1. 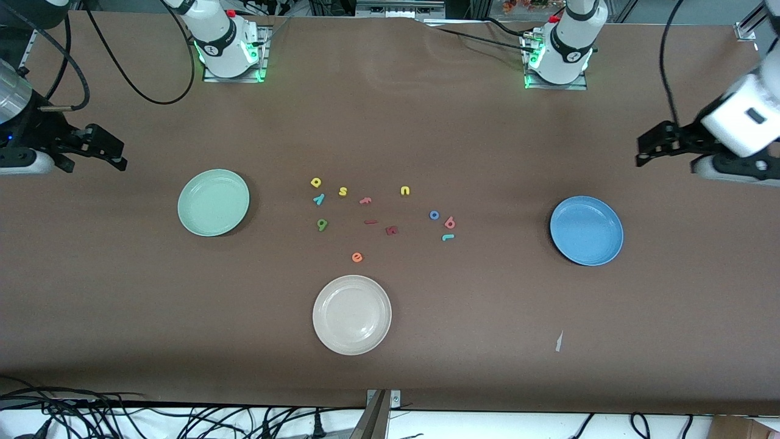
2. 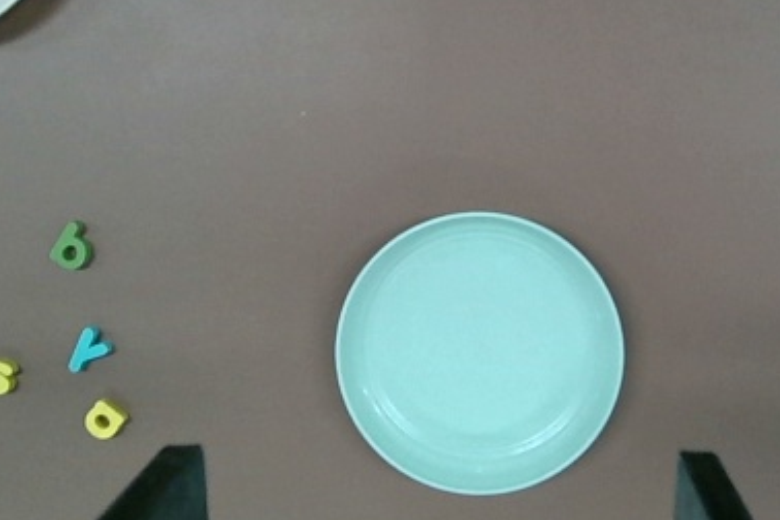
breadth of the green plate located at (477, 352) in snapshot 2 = 20.0 cm
